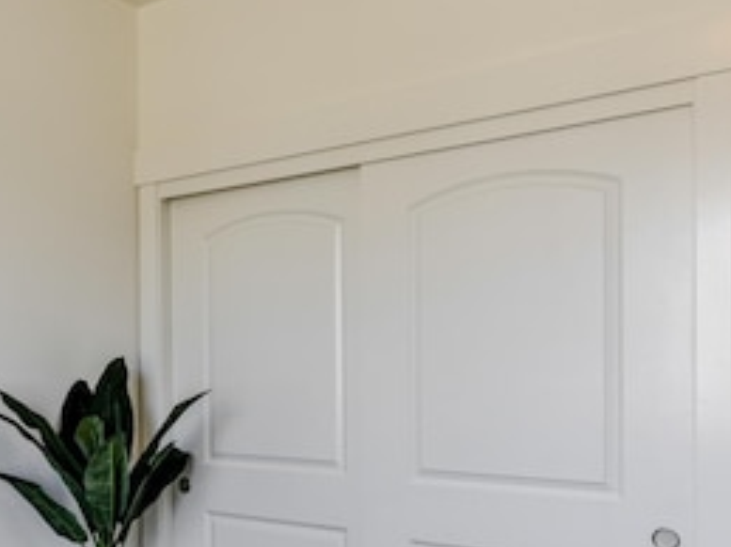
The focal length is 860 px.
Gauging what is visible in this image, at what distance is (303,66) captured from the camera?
2.69 metres

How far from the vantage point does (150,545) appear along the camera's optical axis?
2.84 metres

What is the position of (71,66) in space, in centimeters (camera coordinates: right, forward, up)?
(-95, 275, 66)

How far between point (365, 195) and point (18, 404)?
1140 mm

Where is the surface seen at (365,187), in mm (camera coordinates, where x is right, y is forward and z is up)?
(-15, 2547, 235)

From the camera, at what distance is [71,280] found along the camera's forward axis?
265 cm

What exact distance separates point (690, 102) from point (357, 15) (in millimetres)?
952

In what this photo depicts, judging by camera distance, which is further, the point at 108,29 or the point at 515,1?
the point at 108,29

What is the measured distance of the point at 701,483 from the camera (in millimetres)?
2036

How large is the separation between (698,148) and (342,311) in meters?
1.01

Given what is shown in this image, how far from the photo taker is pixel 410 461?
2.41m

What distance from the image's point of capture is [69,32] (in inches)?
108

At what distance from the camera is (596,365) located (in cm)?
221

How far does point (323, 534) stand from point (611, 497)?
0.87m

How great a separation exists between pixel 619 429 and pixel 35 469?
5.32ft

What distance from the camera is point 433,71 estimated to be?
2475 mm

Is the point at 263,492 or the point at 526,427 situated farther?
the point at 263,492

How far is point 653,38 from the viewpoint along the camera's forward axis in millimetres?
2176

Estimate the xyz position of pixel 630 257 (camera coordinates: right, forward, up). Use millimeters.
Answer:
(603, 2191, 22)

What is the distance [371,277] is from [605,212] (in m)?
0.63
